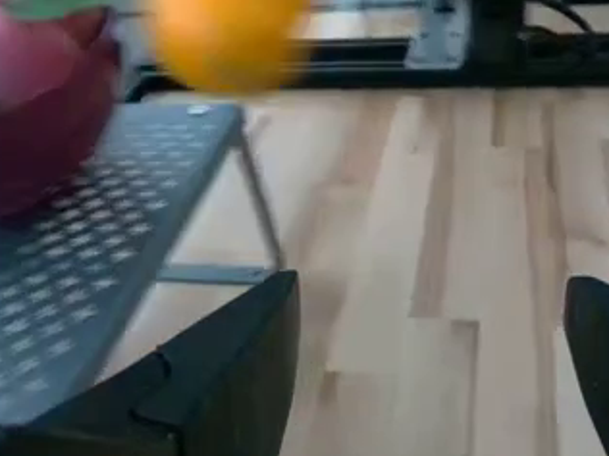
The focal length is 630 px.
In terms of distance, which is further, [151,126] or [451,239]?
[451,239]

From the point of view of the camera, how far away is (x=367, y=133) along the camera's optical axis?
54.7 centimetres

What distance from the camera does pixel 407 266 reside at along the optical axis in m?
0.421

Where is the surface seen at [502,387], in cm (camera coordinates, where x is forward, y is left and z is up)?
(34.0, -10.9, -8.8)

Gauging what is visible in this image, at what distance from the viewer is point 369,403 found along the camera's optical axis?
1.149ft

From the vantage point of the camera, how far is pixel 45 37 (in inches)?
10.39

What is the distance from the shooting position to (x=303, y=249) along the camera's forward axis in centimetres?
45.2

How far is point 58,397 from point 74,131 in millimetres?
104

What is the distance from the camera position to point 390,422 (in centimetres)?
34.0

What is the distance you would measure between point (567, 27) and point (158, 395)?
65.2cm

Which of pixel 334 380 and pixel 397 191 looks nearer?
pixel 334 380

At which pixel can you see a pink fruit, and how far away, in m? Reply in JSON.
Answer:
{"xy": [16, 16], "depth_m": 0.261}

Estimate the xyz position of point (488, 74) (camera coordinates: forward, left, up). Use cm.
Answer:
(56.1, -17.2, 14.4)

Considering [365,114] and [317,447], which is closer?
[317,447]

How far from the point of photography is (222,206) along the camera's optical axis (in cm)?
50.7

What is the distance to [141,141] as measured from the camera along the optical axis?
339 mm

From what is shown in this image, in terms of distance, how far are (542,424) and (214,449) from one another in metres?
0.293

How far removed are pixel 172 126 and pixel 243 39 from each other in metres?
0.177
